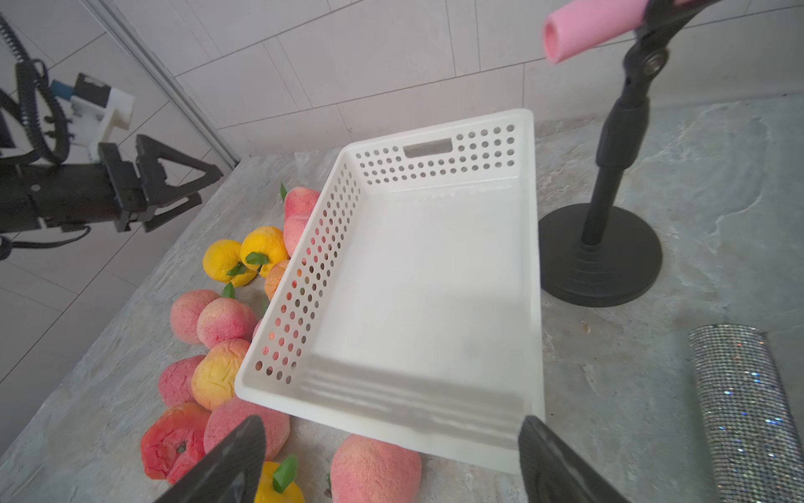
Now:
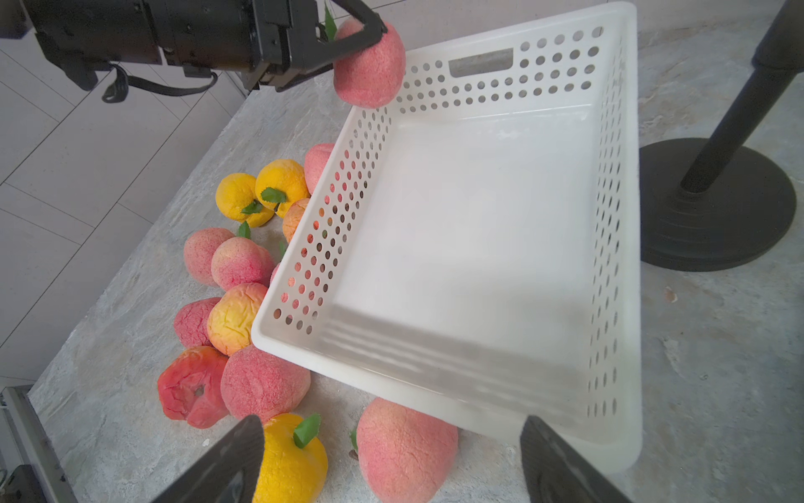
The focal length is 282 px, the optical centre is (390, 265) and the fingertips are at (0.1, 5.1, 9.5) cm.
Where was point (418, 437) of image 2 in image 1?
[382, 466]
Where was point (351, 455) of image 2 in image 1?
[326, 494]
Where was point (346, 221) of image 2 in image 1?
[322, 278]
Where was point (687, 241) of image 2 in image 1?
[591, 283]
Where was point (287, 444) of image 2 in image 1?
[266, 489]
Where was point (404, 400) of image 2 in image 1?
[374, 433]
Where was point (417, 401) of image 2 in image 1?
[386, 434]
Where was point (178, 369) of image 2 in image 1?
[162, 426]
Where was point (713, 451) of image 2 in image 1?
[626, 456]
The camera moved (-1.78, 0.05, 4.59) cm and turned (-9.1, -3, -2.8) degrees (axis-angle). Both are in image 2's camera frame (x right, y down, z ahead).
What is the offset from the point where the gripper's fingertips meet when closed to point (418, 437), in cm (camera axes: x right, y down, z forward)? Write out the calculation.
In image 1: (382, 466)
Lens distortion: small, but non-square pixels can throw off triangulation
Depth ≈ 18.2 cm
Right of the camera ≈ 1.8 cm
Down from the camera ≈ 10.3 cm
From the fingertips = (right, down, depth) - fingertips = (1.8, 10.3, 18.2) - (0.1, 5.1, 9.5) = (1.7, 5.2, 8.7) cm
Between the fingers? no
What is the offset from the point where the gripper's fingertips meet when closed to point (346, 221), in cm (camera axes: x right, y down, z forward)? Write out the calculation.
In image 1: (322, 278)
Lens distortion: small
With the camera's turn undone = (322, 278) rotated by (9.1, 3, 2.8) degrees = (338, 230)
Disparity in y = 230 - 221 = 9 px, too small to triangulate
Depth ≈ 33.2 cm
Right of the camera ≈ -5.1 cm
Down from the camera ≈ -4.8 cm
From the fingertips = (right, down, depth) - fingertips = (-5.1, -4.8, 33.2) - (0.1, 5.1, 9.5) = (-5.2, -9.9, 23.7) cm
Between the fingers? no
